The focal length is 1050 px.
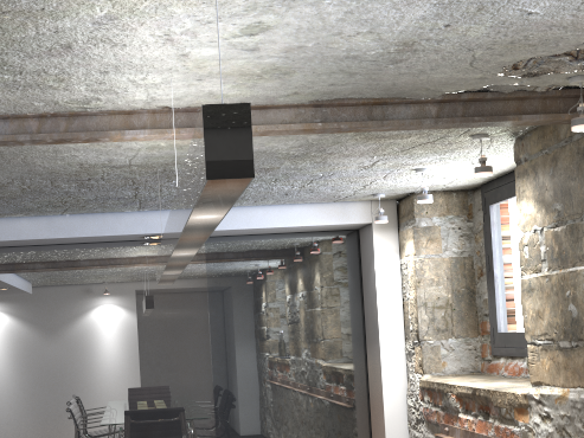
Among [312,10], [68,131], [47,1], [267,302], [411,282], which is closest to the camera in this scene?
[47,1]

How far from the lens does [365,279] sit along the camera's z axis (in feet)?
21.9

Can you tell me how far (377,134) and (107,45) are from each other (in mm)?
1729

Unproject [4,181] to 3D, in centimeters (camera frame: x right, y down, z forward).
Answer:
(-132, -17, 478)

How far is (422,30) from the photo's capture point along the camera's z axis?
109 inches

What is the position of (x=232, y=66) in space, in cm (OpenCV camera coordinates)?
(-17, -43, 301)

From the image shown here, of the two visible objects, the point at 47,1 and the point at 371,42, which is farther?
the point at 371,42

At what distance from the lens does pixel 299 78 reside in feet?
10.5

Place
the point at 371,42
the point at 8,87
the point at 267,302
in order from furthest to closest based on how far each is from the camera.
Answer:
the point at 267,302, the point at 8,87, the point at 371,42

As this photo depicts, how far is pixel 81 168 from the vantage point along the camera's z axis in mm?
4575

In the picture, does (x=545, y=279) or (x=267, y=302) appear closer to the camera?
(x=545, y=279)

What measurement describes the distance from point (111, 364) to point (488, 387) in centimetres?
260

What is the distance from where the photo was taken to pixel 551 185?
13.6 feet

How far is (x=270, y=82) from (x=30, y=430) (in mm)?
3923

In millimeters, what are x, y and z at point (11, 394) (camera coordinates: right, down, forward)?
(-1745, 1090, 6392)

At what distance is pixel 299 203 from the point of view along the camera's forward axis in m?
6.34

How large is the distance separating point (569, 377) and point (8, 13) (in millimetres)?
2596

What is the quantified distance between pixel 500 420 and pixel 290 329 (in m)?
2.15

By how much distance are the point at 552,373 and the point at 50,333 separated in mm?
3419

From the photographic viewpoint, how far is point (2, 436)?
250 inches

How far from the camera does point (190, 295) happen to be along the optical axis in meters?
6.63

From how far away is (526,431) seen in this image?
174 inches

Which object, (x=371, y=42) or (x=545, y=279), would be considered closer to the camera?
(x=371, y=42)
